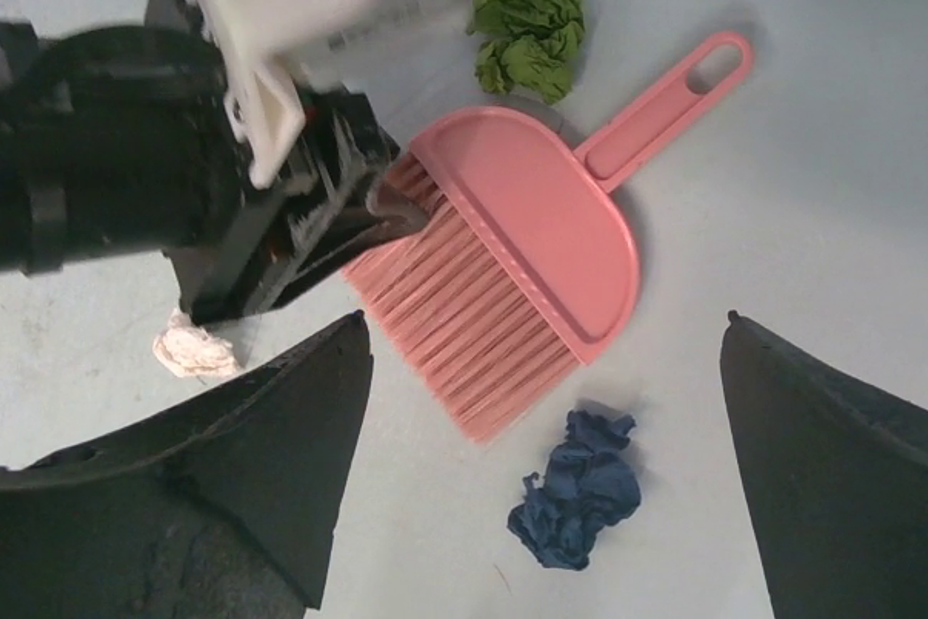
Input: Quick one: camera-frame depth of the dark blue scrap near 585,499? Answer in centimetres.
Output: 27.4
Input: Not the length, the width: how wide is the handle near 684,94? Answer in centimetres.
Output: 2.2
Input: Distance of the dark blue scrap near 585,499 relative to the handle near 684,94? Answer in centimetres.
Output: 17.2
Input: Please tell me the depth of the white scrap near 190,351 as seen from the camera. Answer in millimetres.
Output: 310
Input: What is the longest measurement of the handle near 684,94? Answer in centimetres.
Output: 8.3
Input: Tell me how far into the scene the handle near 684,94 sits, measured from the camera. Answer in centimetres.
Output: 27.2
